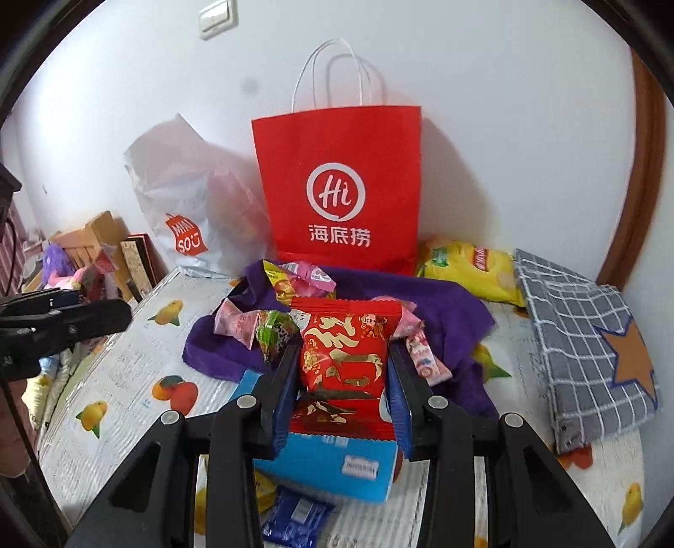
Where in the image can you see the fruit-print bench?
(127, 371)

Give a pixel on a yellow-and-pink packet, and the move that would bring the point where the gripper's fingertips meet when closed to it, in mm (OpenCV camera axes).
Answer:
(295,278), offset (-64, -48, 214)

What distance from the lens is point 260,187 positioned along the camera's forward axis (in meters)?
0.46

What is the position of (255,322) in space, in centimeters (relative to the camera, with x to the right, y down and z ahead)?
(-11.2, 4.6, 32.2)

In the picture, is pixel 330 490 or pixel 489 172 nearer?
pixel 330 490

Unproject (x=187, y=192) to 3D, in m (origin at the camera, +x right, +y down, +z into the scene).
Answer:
(-0.244, -0.149, 0.337)

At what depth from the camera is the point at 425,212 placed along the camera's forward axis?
0.42 m

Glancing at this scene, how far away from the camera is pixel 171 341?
13.36 inches

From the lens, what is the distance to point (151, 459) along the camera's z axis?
46 millimetres

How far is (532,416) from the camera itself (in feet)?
0.68

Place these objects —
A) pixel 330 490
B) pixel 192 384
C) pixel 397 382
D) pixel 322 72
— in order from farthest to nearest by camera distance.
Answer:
pixel 322 72 → pixel 192 384 → pixel 330 490 → pixel 397 382

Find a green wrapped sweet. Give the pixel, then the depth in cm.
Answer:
[274,333], 29.3 cm

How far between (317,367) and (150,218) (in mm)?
515

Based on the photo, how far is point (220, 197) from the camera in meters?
0.37

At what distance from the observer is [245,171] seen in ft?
1.49

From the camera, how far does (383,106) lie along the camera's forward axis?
24.3cm

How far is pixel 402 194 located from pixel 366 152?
7.0 centimetres

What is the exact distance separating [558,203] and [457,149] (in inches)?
8.57

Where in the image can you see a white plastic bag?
(177, 211)

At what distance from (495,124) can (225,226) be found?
0.47 m

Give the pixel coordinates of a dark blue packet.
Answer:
(295,514)

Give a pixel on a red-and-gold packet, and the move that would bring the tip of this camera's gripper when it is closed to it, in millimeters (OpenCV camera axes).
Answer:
(346,350), offset (0, -10, -24)

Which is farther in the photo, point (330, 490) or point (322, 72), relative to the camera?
point (322, 72)
